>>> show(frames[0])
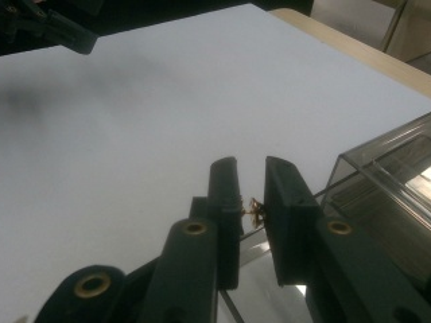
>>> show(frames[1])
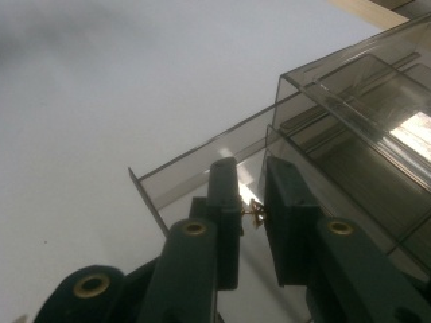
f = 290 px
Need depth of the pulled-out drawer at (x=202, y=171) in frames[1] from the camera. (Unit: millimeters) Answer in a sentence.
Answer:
The distance from the camera to the pulled-out drawer at (x=202, y=171) in frames[1] is 235 mm.
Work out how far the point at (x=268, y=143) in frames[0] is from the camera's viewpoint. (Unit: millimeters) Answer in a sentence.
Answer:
The point at (x=268, y=143) in frames[0] has a depth from the camera of 304 mm.
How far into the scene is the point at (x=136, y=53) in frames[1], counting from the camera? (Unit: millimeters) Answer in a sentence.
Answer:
The depth of the point at (x=136, y=53) in frames[1] is 334 mm.
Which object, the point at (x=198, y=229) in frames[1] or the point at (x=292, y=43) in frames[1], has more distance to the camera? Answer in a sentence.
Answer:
Of the two, the point at (x=198, y=229) in frames[1] and the point at (x=292, y=43) in frames[1], the farther is the point at (x=292, y=43) in frames[1].
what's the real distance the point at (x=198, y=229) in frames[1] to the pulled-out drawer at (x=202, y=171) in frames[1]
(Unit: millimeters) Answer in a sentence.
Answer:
The actual distance between the point at (x=198, y=229) in frames[1] and the pulled-out drawer at (x=202, y=171) in frames[1] is close to 163 mm.
